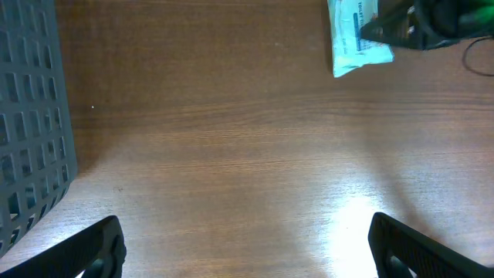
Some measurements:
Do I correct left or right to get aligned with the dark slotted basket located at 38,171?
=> left
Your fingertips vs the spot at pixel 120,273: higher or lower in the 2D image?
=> higher
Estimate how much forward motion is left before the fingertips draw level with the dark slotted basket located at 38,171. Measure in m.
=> 0.162 metres
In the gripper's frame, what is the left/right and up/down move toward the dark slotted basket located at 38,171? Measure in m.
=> left: 0.234 metres, down: 0.081 metres
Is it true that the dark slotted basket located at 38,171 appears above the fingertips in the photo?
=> yes
